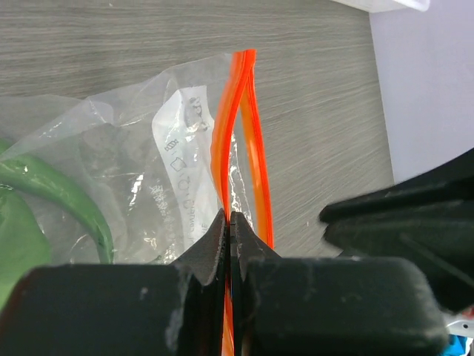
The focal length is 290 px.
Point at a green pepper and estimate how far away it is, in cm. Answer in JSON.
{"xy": [25, 173], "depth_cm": 23.2}
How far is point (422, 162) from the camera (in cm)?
69.1
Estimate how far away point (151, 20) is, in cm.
31.7
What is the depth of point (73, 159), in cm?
26.6
